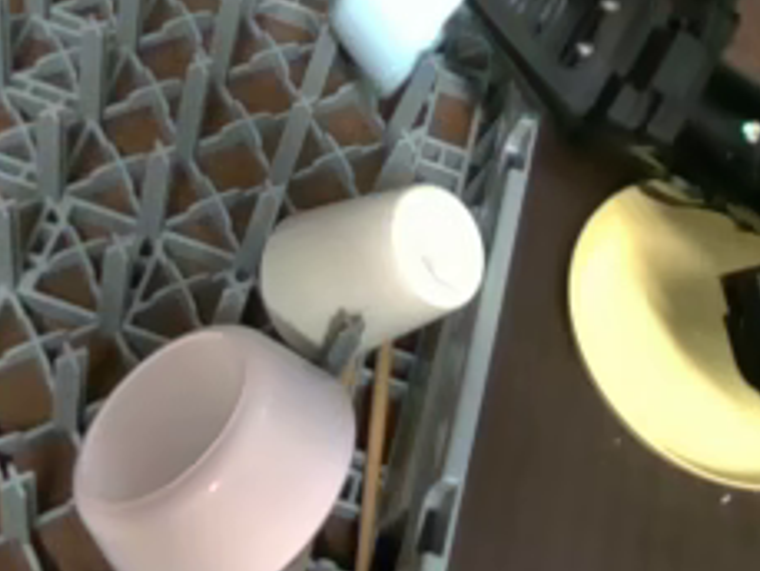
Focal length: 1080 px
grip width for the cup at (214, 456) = 10.7 centimetres
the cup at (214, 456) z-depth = 39.5 centimetres
